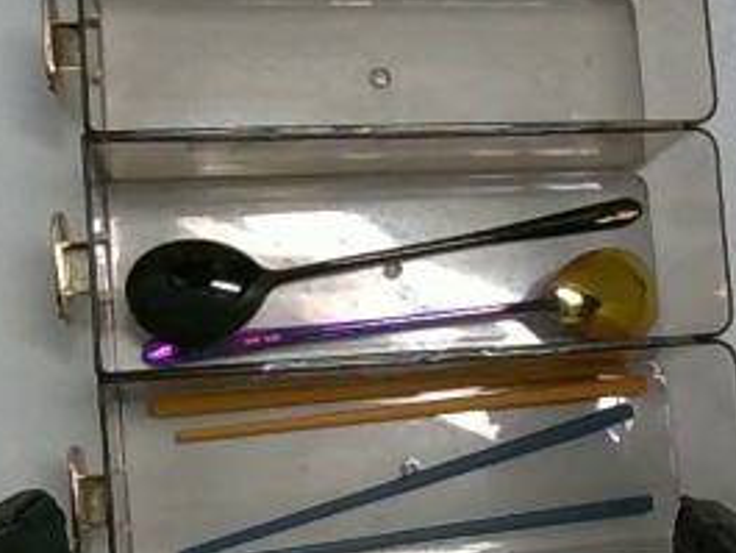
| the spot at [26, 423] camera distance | 41 cm |
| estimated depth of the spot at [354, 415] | 42 cm |
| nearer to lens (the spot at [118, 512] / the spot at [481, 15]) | The spot at [118, 512] |
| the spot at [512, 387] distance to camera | 44 cm |
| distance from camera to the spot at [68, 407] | 41 cm |
